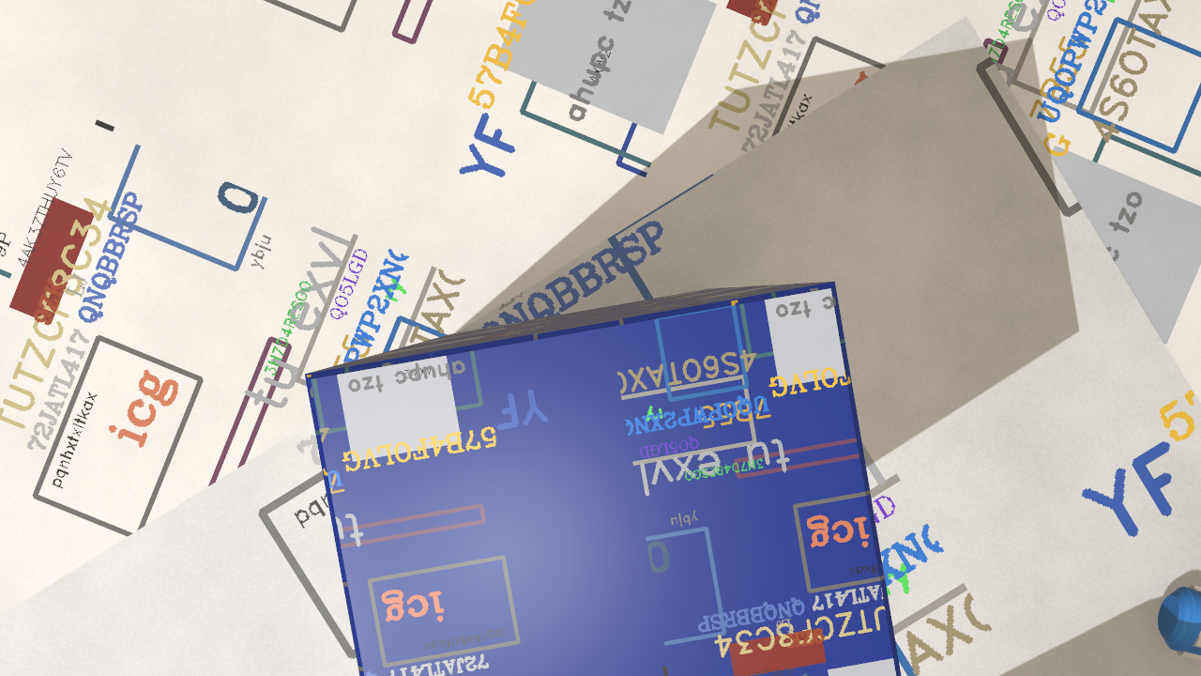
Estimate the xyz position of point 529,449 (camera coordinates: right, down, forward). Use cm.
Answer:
(-0.9, 1.5, 17.4)

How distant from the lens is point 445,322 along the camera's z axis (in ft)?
1.185

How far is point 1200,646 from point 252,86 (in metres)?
0.296

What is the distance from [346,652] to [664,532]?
0.214 meters

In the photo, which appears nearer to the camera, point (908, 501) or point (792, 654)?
point (792, 654)

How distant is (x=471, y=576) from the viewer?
0.174 metres

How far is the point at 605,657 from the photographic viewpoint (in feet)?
0.573

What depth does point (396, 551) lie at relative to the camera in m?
0.174

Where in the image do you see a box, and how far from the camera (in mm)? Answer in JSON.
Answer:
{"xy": [610, 495], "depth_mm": 174}

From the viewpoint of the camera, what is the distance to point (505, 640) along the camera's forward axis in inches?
6.88

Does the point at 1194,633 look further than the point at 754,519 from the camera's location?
Yes

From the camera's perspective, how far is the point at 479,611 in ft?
0.572

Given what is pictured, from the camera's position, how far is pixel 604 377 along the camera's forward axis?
0.174 m

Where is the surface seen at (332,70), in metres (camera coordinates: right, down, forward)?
(-0.073, -0.073, 0.359)

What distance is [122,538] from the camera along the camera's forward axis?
1.189 ft

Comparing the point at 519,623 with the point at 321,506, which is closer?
the point at 519,623

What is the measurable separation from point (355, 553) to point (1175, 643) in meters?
0.263

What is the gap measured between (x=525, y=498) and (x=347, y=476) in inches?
0.94
